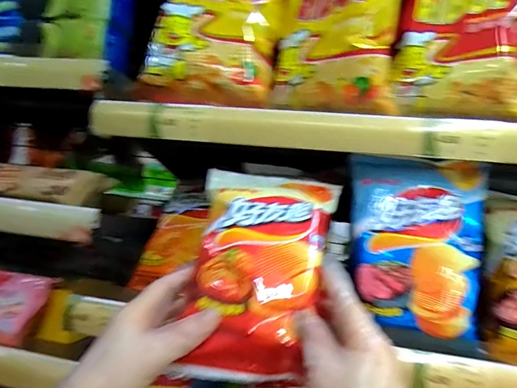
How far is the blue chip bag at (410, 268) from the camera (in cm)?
36.9
